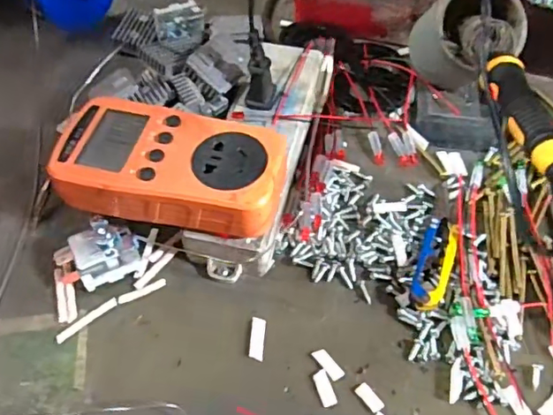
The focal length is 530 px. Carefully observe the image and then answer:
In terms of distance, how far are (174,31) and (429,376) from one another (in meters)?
0.315

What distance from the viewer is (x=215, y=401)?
11.13 inches

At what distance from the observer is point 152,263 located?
332mm

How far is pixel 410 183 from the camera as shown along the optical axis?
37.1cm

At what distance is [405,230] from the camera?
34.6 cm

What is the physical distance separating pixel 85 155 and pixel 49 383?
12.6 cm

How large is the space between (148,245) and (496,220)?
0.227m

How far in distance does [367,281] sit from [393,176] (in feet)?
0.287

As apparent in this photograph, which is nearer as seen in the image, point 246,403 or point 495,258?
point 246,403

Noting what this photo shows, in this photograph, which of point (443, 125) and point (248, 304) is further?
point (443, 125)

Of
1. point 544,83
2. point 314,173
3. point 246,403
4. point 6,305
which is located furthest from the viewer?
point 544,83

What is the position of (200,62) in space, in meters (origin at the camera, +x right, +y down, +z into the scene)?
(-0.051, -0.098, 0.357)

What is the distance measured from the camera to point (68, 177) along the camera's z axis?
0.950 ft

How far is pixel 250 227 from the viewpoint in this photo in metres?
0.287

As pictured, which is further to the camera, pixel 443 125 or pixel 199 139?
pixel 443 125

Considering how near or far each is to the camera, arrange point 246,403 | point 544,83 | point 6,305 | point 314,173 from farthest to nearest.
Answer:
point 544,83, point 314,173, point 6,305, point 246,403

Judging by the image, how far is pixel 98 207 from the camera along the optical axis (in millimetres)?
296

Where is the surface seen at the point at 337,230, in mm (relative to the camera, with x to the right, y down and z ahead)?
(39, 15, 344)

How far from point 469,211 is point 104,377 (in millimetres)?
248

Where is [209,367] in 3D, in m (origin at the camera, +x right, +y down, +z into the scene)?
(-0.037, 0.089, 0.294)

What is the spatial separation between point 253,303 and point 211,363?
0.141 ft

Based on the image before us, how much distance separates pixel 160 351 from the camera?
0.985 ft

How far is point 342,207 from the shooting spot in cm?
35.5
